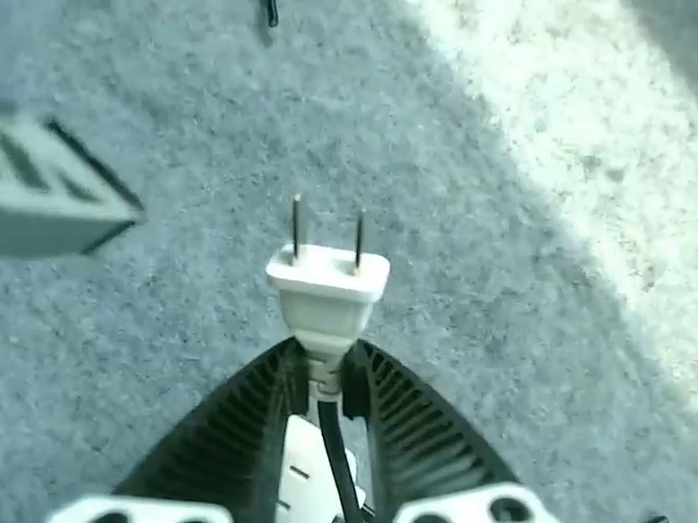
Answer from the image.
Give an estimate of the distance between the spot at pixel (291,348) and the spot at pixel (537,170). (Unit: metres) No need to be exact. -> approximately 0.13 metres
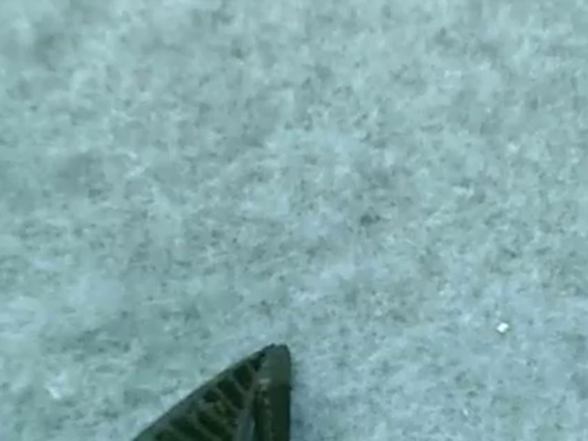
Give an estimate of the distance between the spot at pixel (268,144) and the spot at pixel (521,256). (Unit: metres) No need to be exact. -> approximately 0.05 metres
